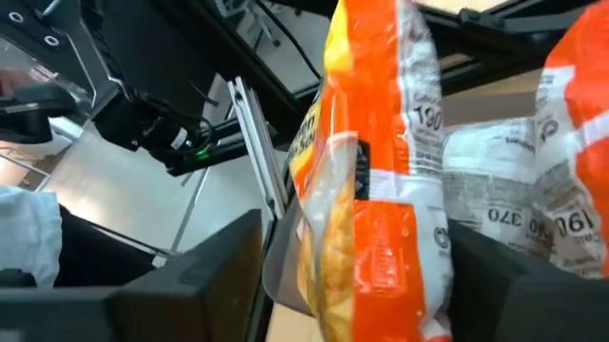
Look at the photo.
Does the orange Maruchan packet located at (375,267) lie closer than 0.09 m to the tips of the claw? yep
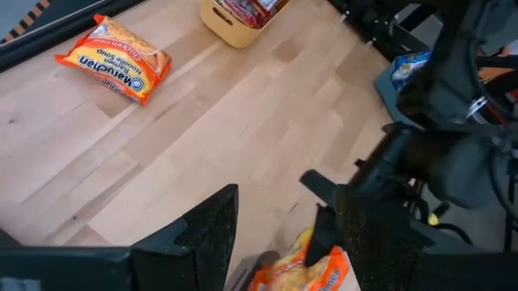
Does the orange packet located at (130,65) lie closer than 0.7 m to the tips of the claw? yep
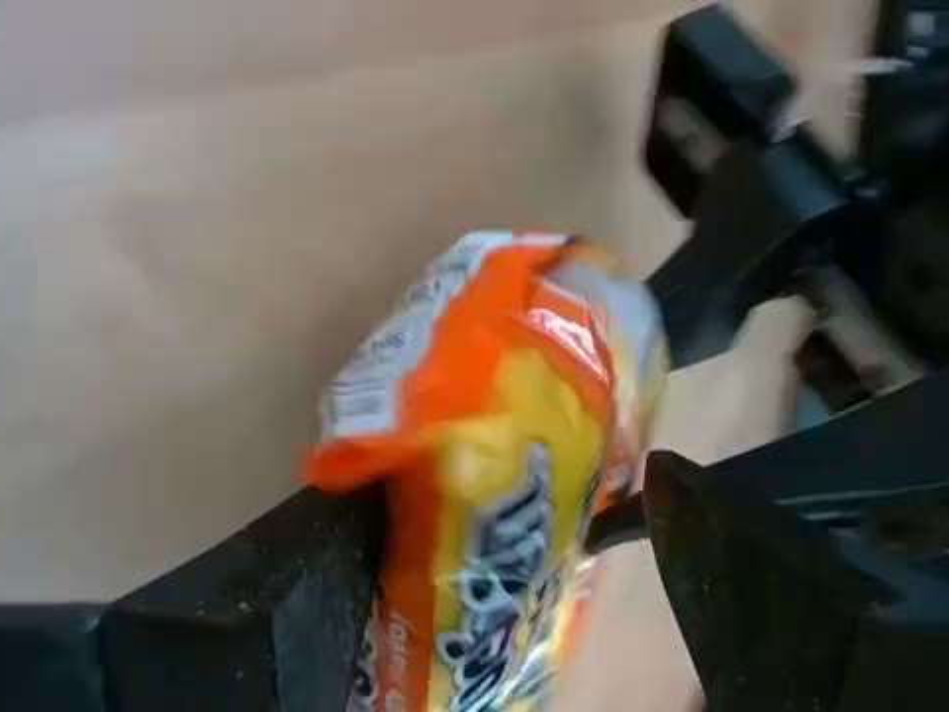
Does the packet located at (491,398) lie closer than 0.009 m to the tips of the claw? nope
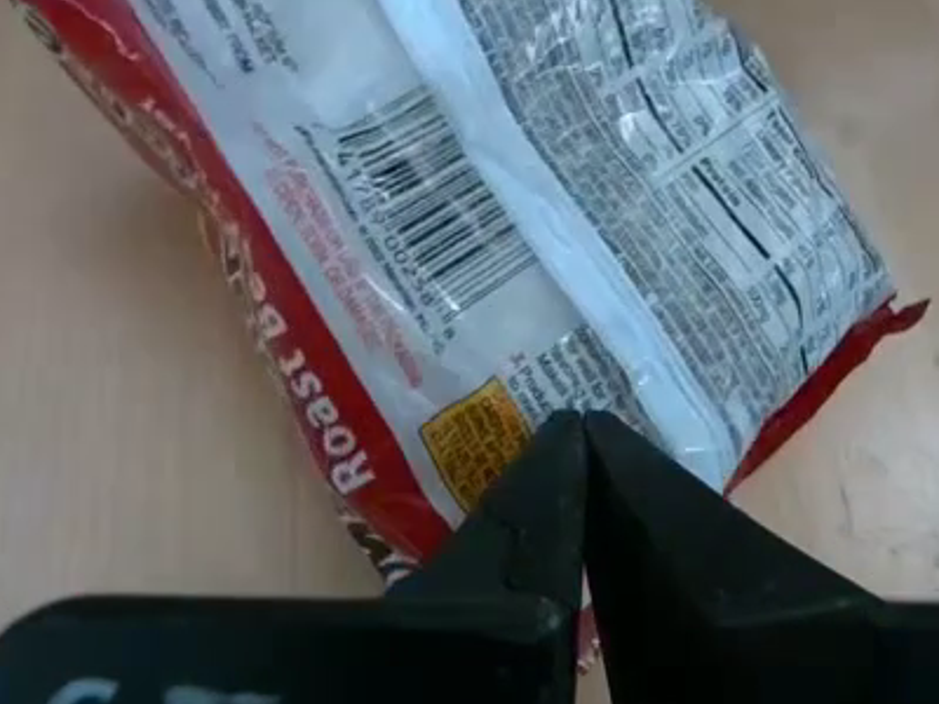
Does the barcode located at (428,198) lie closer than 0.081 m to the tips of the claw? yep
